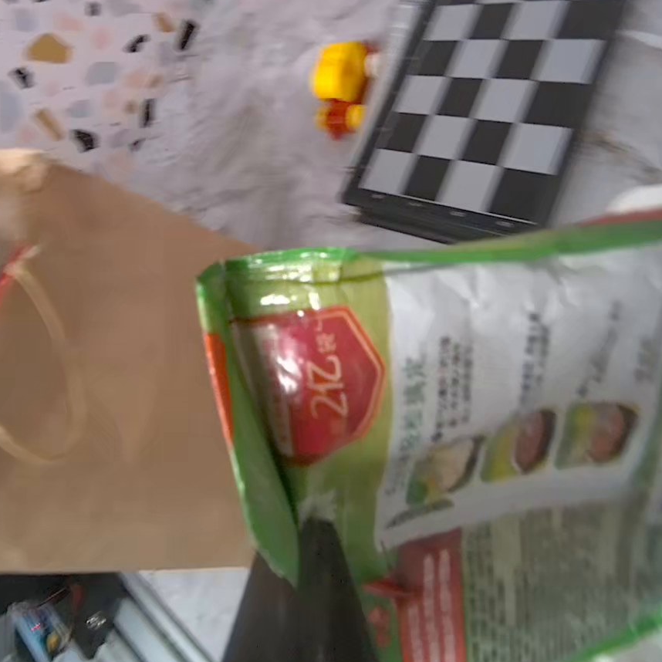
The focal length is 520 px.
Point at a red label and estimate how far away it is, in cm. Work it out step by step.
Location: (324, 366)
Edges: (309, 310), (337, 449)
Size in the image = √((337 − 309)² + (449 − 310)²) = 142 px
True size ≈ 2.3 cm
Depth = focal length × true size ÷ size in the image = 520 × 2.3 ÷ 142 = 8.4 cm
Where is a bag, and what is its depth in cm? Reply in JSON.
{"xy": [62, 465], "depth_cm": 30.4}
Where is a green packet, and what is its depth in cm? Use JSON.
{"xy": [515, 575], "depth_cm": 10.8}
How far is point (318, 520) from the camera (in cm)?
8.9
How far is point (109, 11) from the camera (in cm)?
80.5
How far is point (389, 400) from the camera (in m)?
0.089
